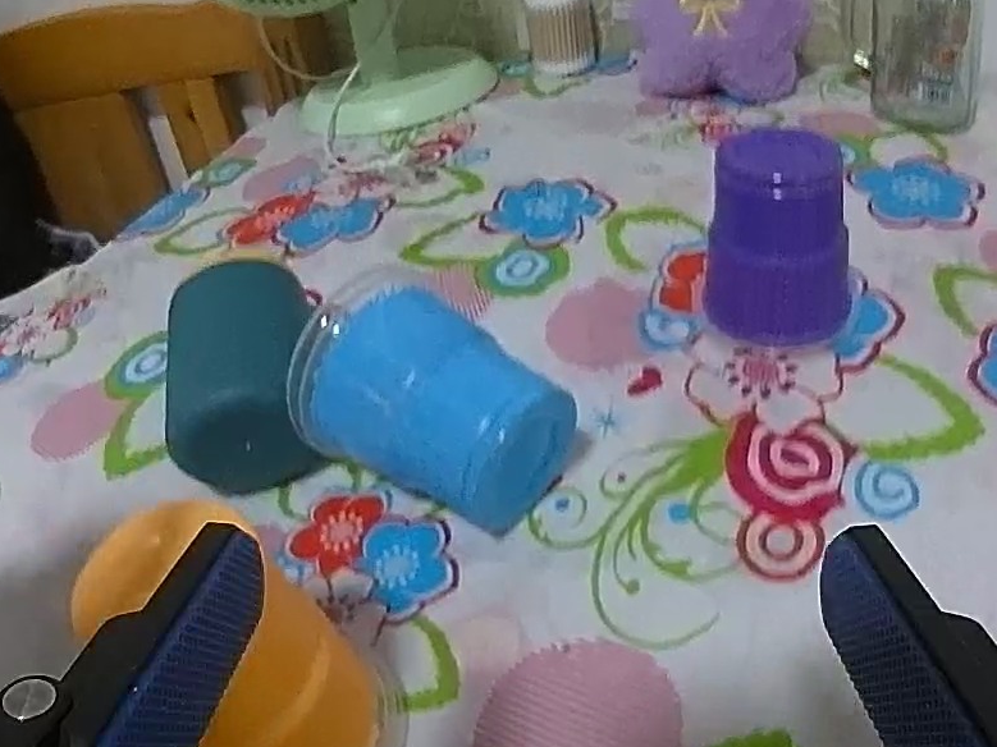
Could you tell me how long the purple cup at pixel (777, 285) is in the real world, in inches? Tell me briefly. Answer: A ruler laid along the purple cup at pixel (777, 285) would read about 3.5 inches.
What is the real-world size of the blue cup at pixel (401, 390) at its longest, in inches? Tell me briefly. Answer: End to end, the blue cup at pixel (401, 390) spans about 3.9 inches.
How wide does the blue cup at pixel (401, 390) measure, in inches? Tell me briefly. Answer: The estimated width of the blue cup at pixel (401, 390) is 2.3 inches.
